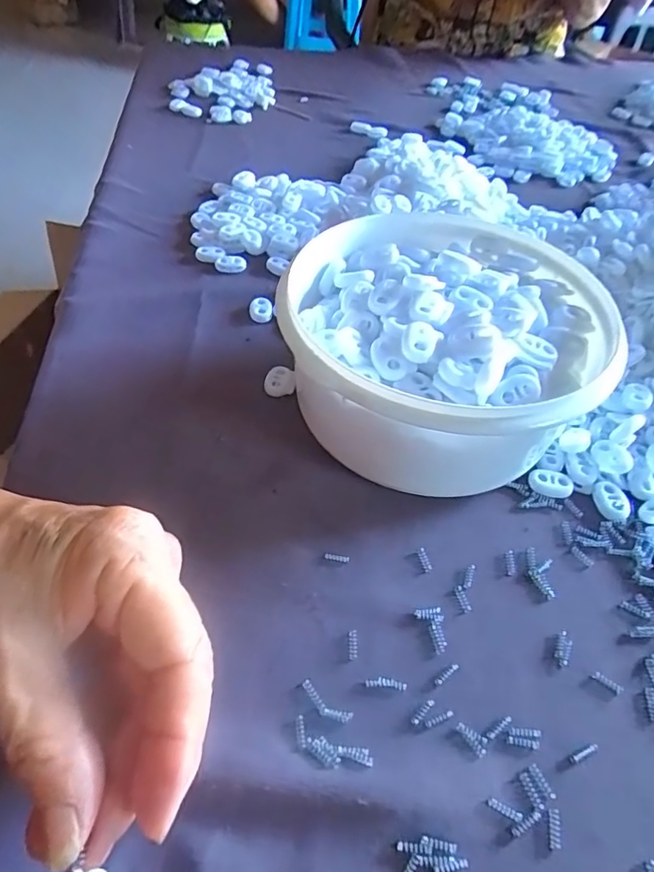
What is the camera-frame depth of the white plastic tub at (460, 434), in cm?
26.9
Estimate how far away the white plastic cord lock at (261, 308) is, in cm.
34.8
